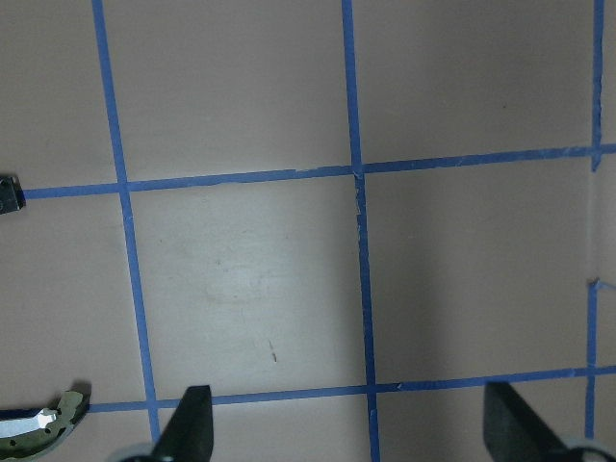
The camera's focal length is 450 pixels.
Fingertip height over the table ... 0.307 m
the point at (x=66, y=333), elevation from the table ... 0.000 m
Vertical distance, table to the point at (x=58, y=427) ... 0.025 m
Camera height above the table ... 0.456 m
